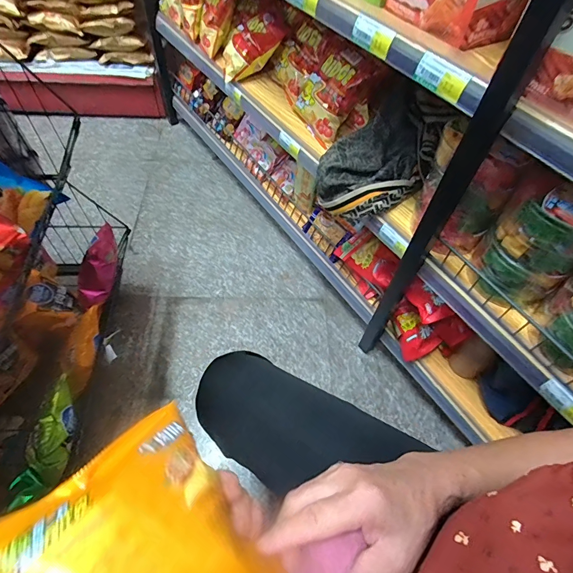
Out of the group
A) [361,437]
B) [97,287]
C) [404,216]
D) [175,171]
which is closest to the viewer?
[361,437]

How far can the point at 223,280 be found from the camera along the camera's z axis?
43.27 inches

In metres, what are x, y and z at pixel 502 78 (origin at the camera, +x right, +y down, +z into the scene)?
(0.250, -0.241, 0.430)

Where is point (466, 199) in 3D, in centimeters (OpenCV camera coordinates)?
(28.9, -13.9, 59.4)

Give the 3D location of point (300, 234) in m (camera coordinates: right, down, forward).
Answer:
(0.041, -0.149, 1.057)

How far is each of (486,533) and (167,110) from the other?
1.621 meters

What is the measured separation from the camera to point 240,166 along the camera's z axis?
1219 mm

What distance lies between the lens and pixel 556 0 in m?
0.357

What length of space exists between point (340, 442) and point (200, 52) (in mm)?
1107

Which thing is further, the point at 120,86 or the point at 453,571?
the point at 120,86

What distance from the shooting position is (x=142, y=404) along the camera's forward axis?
884 millimetres

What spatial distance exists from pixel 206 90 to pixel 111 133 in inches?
17.41

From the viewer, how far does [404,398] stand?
3.042ft

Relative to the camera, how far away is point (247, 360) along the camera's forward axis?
20.13 inches

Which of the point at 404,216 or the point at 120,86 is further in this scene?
the point at 120,86

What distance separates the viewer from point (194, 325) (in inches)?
39.90

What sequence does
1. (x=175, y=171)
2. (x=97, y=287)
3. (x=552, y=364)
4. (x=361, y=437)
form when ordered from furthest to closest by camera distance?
1. (x=175, y=171)
2. (x=97, y=287)
3. (x=552, y=364)
4. (x=361, y=437)

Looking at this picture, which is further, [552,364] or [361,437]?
[552,364]

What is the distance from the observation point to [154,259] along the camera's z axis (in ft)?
3.703

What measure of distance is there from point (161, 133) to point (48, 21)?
49.1 centimetres

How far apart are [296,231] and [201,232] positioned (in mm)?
328

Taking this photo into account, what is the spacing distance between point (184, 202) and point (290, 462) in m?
1.029

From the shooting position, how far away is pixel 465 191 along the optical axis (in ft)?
1.905
